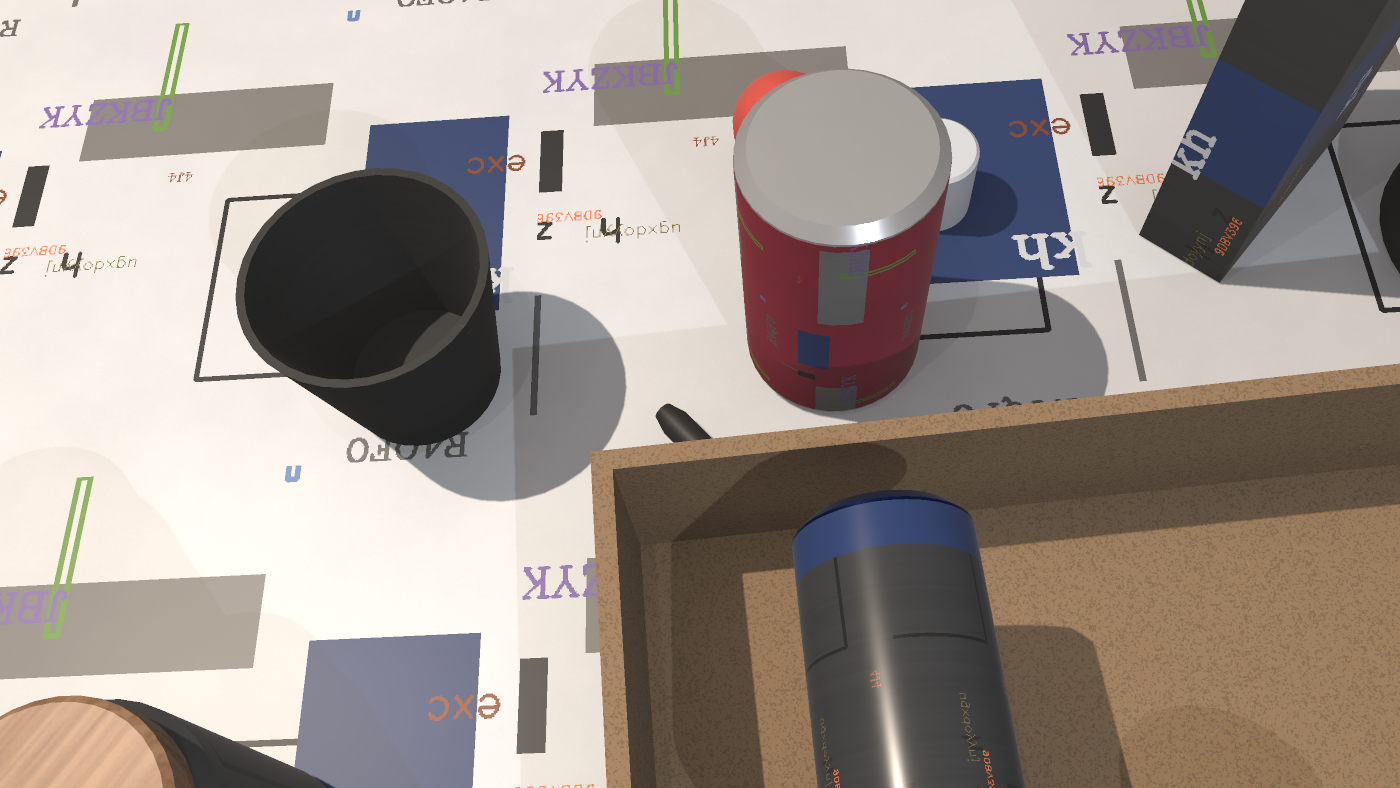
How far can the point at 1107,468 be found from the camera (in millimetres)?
408

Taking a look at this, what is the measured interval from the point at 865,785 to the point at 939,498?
0.268ft

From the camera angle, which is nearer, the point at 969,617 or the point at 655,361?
the point at 969,617

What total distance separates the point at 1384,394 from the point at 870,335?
0.158m

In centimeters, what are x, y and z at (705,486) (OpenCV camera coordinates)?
(0.2, 3.0, 39.1)

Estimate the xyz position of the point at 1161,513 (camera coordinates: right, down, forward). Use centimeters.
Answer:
(16.4, 4.2, 42.7)

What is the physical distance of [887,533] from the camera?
1.064ft

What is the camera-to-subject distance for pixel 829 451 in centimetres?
37.4

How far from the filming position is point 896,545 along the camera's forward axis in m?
0.322

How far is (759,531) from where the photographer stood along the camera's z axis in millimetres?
434

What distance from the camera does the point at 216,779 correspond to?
30.7 cm

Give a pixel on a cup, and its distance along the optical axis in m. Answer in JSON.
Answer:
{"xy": [377, 303], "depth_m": 0.475}

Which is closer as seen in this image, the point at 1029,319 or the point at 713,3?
the point at 1029,319

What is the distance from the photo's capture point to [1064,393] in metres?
0.454

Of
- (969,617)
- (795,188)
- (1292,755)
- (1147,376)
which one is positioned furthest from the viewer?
(1147,376)

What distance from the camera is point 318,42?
560mm

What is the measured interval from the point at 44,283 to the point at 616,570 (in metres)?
0.312

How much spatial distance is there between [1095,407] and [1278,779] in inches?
5.37
